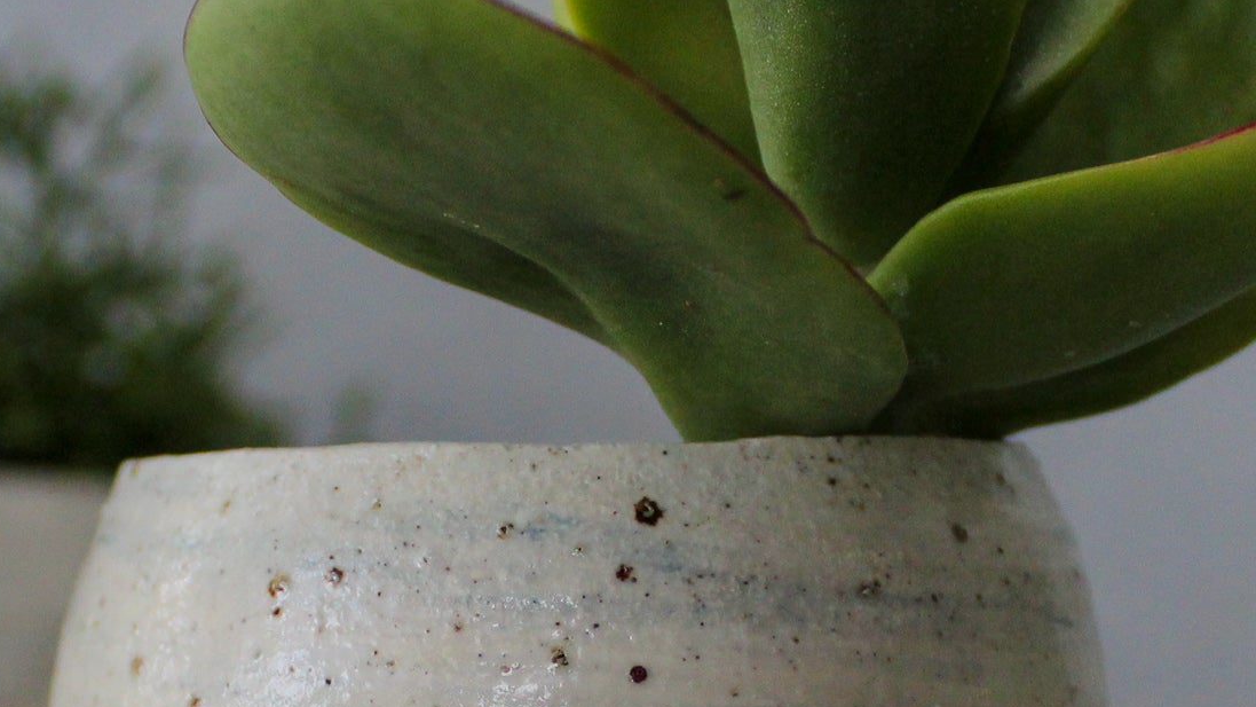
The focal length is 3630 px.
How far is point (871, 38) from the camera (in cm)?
28.9
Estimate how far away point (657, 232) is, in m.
0.274
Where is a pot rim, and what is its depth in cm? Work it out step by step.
Location: (575, 449)
Opposite edges: (118, 470), (1018, 442)
Apparent size = √((1018 − 118)² + (470 − 442)²) = 900 px
Physical size ≈ 7.1 cm
Distance from the camera = focal length × physical size ÷ apparent size = 3630 × 7.1 ÷ 900 = 28.6 cm
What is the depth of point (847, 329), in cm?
28.1
